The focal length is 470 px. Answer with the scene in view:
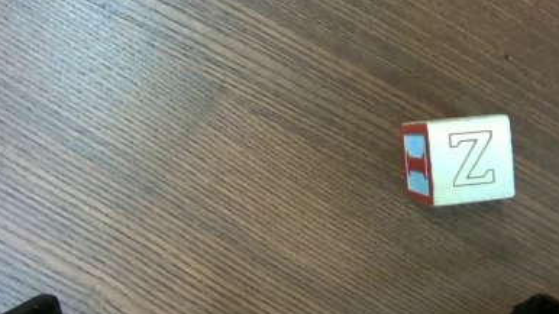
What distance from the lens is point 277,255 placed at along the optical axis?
0.624 ft

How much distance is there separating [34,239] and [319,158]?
0.379 feet

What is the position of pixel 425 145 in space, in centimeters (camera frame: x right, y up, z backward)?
(5.1, 0.4, -16.4)

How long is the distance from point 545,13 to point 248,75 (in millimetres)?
127

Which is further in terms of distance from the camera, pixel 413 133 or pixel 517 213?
pixel 517 213

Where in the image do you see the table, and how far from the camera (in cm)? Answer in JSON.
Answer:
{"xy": [122, 110], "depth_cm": 18.5}

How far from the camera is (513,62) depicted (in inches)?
7.56

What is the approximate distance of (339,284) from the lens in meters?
0.192

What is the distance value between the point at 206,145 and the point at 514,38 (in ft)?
0.443

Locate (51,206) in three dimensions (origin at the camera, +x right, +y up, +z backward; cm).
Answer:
(-8.8, -1.9, -18.5)

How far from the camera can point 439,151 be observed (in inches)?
6.32

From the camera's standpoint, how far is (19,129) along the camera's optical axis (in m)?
0.183

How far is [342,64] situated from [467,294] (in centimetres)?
11.0

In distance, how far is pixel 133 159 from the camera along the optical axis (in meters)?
0.186

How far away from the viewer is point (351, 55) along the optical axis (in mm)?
189

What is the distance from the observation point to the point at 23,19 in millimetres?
182
